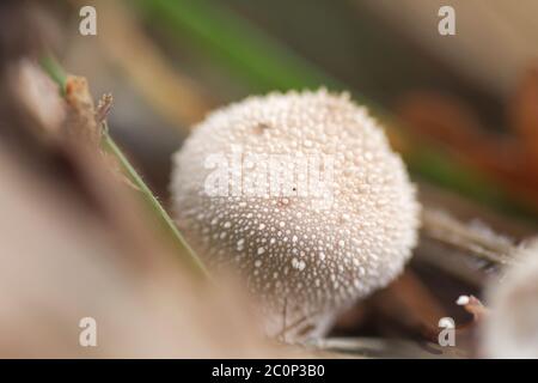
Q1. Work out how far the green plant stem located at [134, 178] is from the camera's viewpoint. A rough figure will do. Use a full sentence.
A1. Relative to the camera, the green plant stem located at [134, 178] sits at a depth of 13 cm.

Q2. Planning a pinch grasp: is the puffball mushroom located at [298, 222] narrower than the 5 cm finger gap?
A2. Yep

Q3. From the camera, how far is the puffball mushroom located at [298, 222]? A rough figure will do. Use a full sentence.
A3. From where the picture was taken, the puffball mushroom located at [298, 222] is about 14 cm away.

